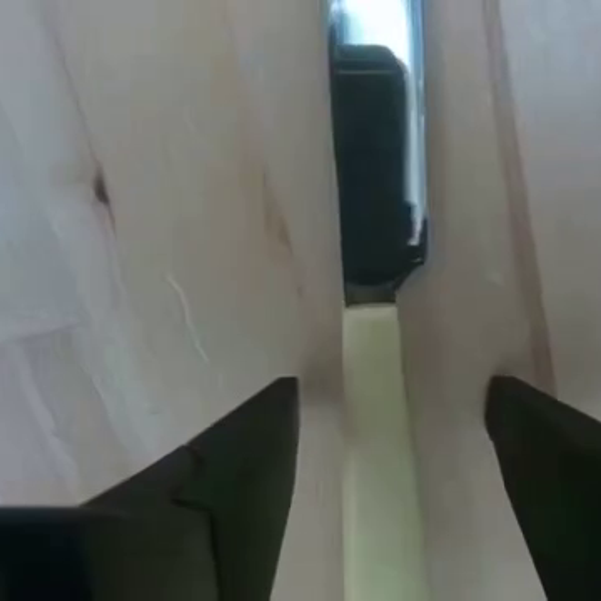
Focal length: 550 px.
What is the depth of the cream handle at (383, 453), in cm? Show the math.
Real size ≈ 1.1 cm
Endpoints: (346, 457), (411, 451)
Size in the image = √((411 - 346)² + (457 - 451)²) = 65 px
Depth = focal length × real size / size in the image = 550 × 1.1 / 65 = 9.3 cm
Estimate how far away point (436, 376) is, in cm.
9.3
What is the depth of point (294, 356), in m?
0.096
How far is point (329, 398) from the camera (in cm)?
9.7
